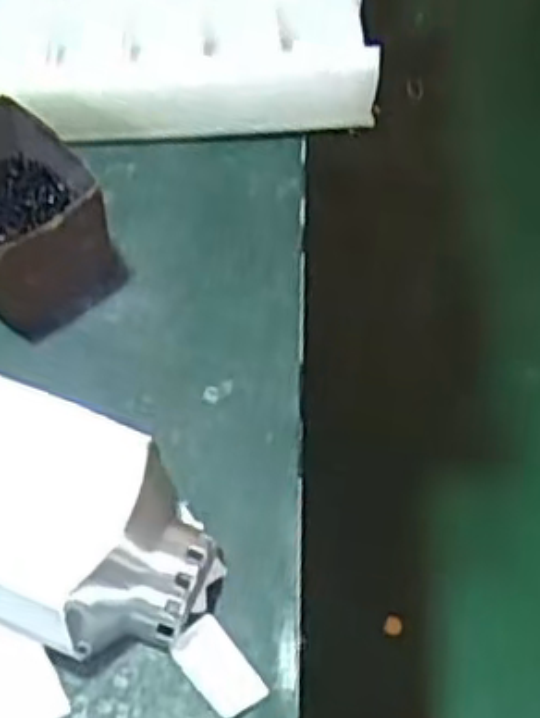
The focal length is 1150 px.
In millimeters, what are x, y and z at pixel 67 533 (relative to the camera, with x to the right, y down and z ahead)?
(-131, 113, 732)

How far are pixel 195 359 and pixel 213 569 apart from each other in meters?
0.167

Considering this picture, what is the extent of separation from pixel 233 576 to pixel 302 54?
1.435 ft

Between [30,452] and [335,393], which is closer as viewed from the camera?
[30,452]

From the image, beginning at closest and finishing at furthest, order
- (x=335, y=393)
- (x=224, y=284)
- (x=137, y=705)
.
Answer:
(x=137, y=705)
(x=224, y=284)
(x=335, y=393)

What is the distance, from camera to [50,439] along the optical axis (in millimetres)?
750

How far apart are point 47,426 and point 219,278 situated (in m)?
0.218

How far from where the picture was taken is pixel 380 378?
1.781 metres

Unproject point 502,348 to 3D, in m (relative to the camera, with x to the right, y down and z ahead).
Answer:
(0.355, -0.016, 1.813)

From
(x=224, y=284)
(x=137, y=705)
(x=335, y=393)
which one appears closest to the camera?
(x=137, y=705)

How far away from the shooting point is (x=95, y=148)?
0.970 m

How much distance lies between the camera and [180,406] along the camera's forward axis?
2.749 feet

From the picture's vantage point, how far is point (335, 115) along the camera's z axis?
97.3 centimetres

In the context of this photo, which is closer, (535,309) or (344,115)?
(344,115)

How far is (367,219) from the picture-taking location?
5.575ft

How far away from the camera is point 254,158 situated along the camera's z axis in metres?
0.987

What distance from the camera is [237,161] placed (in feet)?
3.230

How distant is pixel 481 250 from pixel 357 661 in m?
0.644

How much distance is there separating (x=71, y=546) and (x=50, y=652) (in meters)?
0.070

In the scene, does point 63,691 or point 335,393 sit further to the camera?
point 335,393

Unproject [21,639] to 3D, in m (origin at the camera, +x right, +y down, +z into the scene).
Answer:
(-0.162, 0.182, 0.736)

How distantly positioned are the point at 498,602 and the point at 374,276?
1.750ft

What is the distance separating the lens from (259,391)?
86.4 cm
